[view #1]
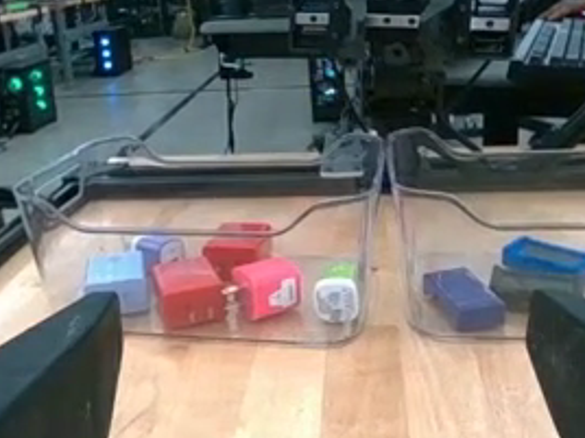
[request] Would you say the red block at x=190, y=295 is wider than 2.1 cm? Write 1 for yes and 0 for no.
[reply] 1
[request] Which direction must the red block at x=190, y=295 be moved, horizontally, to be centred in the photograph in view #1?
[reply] right
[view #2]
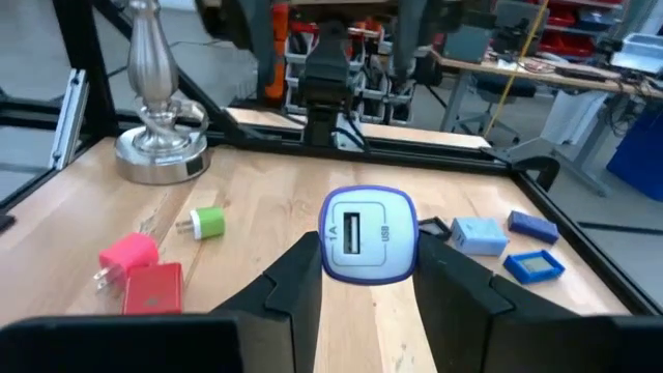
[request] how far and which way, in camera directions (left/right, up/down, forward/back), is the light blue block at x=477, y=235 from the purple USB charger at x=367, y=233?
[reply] right by 16.4 cm / down by 4.5 cm / forward by 30.6 cm
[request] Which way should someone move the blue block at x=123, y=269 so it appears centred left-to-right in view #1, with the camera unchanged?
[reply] right
